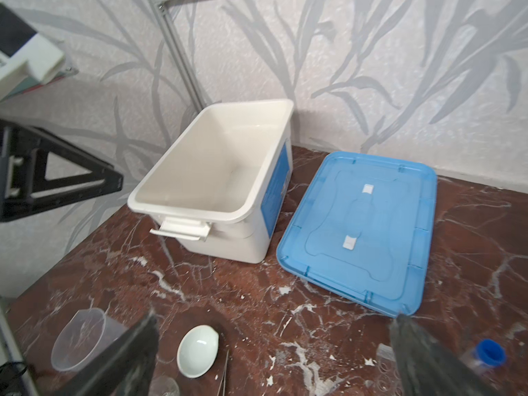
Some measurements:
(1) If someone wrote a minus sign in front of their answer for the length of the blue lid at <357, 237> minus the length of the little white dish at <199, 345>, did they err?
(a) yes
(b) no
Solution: a
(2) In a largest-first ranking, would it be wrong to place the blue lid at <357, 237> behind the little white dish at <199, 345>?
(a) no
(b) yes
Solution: b
